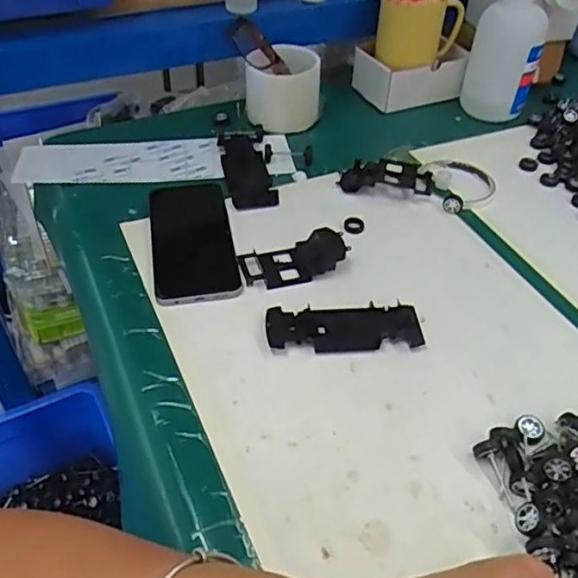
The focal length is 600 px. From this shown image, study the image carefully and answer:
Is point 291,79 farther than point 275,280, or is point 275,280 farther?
point 291,79

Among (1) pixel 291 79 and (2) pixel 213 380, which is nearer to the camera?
(2) pixel 213 380

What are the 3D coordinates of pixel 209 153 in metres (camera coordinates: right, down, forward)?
(-0.089, -0.150, 0.666)

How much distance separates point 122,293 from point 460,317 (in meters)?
0.292

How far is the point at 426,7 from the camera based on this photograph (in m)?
0.706

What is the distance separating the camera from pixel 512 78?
0.711 m

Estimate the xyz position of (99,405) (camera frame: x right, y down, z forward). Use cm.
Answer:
(-31.6, 19.5, 99.8)

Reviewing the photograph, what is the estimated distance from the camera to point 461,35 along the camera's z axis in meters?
0.770

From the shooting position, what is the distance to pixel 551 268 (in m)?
0.562

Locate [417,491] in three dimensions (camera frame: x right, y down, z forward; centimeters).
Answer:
(8.5, 13.3, 39.5)

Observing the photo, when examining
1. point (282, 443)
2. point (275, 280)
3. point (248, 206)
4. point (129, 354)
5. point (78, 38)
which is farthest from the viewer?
point (78, 38)

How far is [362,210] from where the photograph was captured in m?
0.616

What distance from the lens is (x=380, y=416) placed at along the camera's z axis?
434 millimetres

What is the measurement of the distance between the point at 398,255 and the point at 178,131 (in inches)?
11.98

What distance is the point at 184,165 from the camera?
654 mm

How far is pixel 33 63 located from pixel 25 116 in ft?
3.602

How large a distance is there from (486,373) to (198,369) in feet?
0.734

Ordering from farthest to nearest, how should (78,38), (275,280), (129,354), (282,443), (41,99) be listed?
(41,99) → (78,38) → (275,280) → (129,354) → (282,443)

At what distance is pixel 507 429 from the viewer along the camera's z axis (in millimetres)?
415

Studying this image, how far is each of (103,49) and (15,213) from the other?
37.5cm

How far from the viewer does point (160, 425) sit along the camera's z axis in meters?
0.425

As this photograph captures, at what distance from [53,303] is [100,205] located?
0.319m

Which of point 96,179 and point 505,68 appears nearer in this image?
point 96,179
